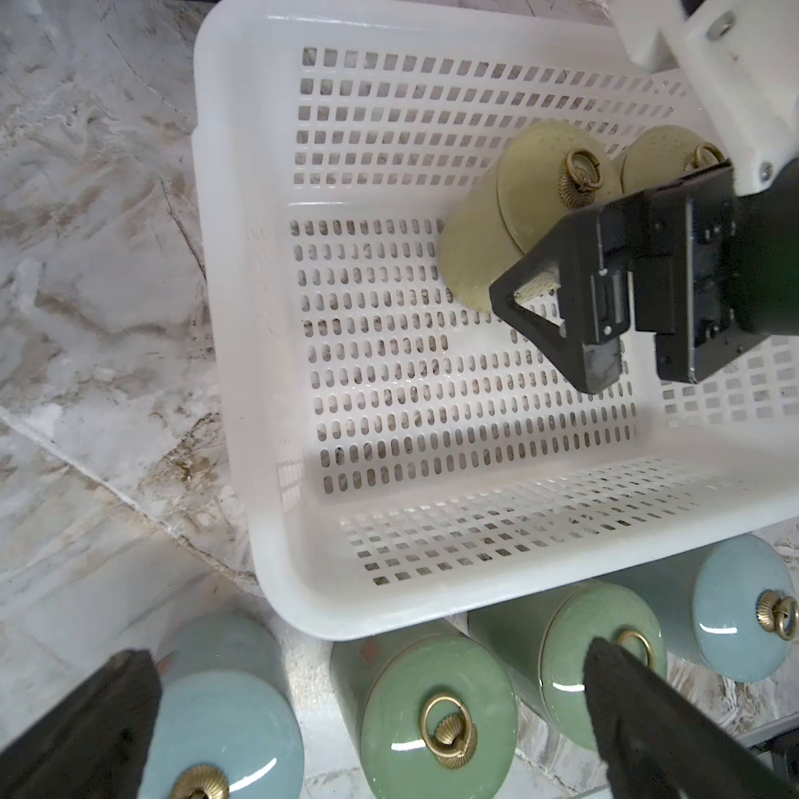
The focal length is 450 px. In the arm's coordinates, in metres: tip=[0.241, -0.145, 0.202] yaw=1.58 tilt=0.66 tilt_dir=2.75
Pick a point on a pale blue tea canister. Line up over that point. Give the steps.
Pale blue tea canister: pixel (226, 747)
Spot straight below the gripper: (308, 577)
Offset right in the image ≈ -0.030 m
Offset up in the image ≈ -0.062 m
Image right, in the arm's axes = (cos(yaw), sin(yaw)) = (cos(1.58), sin(1.58)) = (-0.009, 1.000)
Image up, in the arm's axes = (-sin(yaw), cos(yaw)) = (-1.000, -0.009)
Move = offset right × image right + offset up × image up = -0.030 × (-0.009, 1.000) + (-0.062) × (-1.000, -0.009) = (0.062, -0.029) m
New position = tip + move = (0.241, -0.145) + (0.062, -0.029) = (0.303, -0.174) m
Length of the move = √(0.062² + (-0.029)²) = 0.068 m
Lined up before the move (within 0.02 m)? 0.068 ≥ 0.02, so no
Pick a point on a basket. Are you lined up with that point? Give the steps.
Basket: pixel (439, 484)
Spot straight below the gripper: (308, 577)
Offset right in the image ≈ 0.102 m
Offset up in the image ≈ 0.032 m
Image right, in the arm's axes = (cos(yaw), sin(yaw)) = (cos(1.58), sin(1.58)) = (-0.009, 1.000)
Image up, in the arm's axes = (-sin(yaw), cos(yaw)) = (-1.000, -0.009)
Move = offset right × image right + offset up × image up = 0.102 × (-0.009, 1.000) + 0.032 × (-1.000, -0.009) = (-0.033, 0.102) m
New position = tip + move = (0.241, -0.145) + (-0.033, 0.102) = (0.208, -0.043) m
Length of the move = √((-0.033)² + 0.102²) = 0.107 m
Lined up (within 0.02 m)? 0.107 ≥ 0.02, so no
